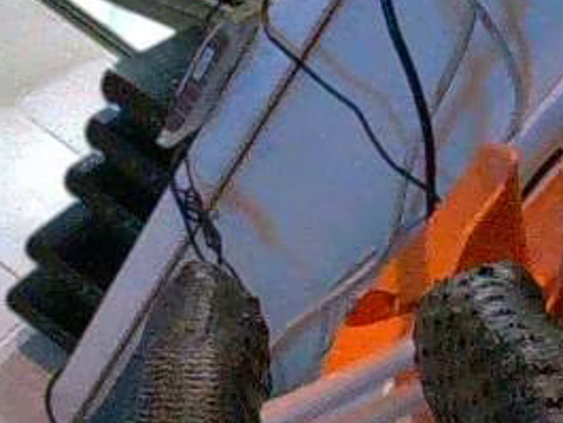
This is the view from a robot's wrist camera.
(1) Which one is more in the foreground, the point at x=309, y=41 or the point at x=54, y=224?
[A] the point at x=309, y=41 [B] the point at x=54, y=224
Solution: [A]
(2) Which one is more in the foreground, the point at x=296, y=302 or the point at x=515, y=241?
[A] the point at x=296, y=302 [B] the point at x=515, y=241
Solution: [B]
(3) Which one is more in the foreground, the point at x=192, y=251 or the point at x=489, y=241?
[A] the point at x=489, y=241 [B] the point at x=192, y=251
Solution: [A]
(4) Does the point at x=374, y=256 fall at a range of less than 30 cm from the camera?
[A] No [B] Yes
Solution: [A]
